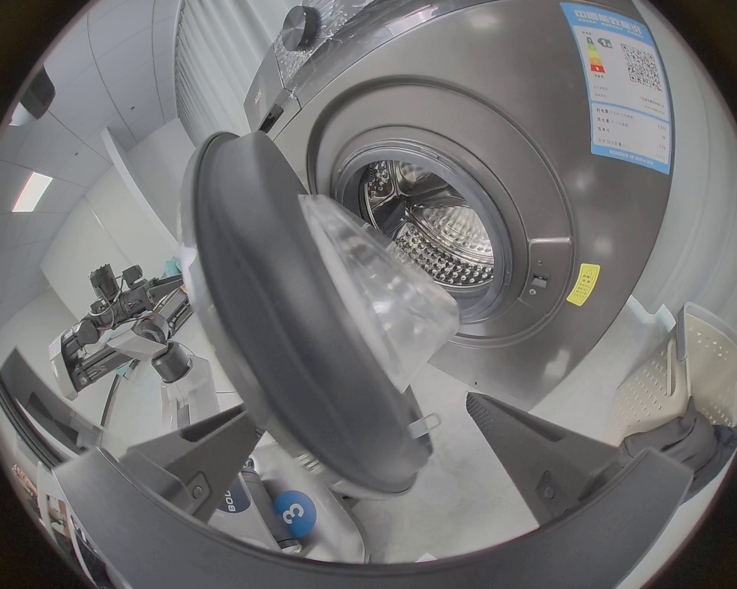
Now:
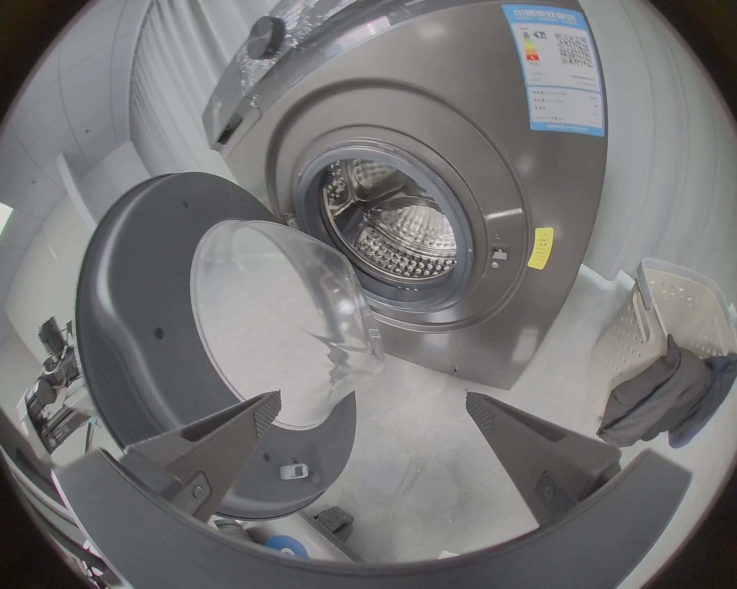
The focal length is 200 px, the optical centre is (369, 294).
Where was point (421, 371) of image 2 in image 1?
[442, 375]
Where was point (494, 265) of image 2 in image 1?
[531, 291]
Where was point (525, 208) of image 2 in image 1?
[573, 239]
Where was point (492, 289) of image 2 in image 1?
[525, 314]
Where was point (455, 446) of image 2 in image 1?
[459, 457]
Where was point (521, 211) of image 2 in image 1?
[568, 240]
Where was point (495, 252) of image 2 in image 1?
[534, 278]
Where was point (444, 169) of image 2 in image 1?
[490, 183]
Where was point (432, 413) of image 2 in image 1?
[444, 420]
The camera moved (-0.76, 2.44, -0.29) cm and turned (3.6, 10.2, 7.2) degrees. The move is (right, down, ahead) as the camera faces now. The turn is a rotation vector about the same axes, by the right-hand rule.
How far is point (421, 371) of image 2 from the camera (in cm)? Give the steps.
Match in image 1: (442, 375)
Lens distortion: too large to triangulate
Estimated depth ≈ 61.1 cm
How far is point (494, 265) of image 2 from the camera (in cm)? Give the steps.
Match in image 1: (531, 291)
Lens distortion: too large to triangulate
Estimated depth ≈ 22.3 cm
